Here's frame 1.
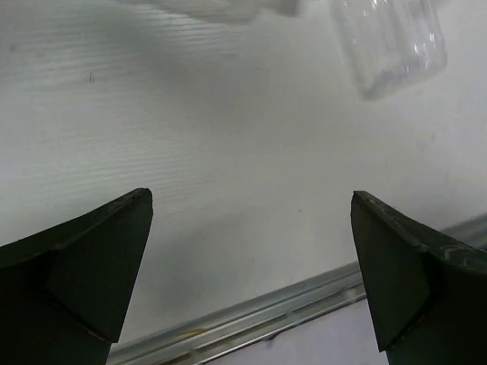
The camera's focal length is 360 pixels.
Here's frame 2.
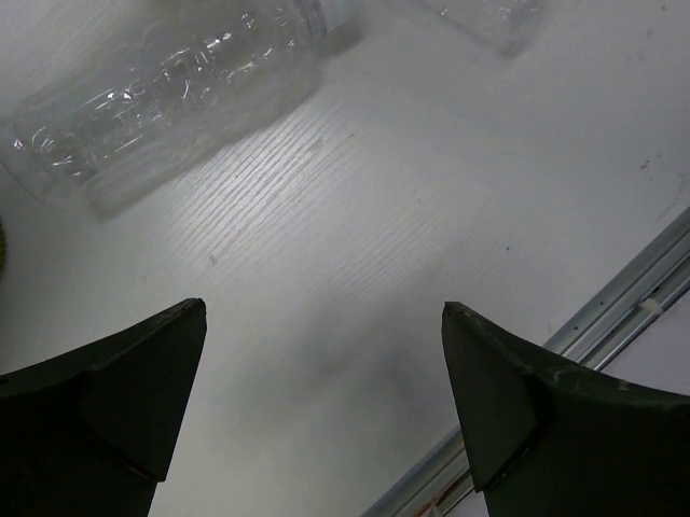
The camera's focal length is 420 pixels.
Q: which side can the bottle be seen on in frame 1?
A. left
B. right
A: B
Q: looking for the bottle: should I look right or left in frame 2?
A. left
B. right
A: A
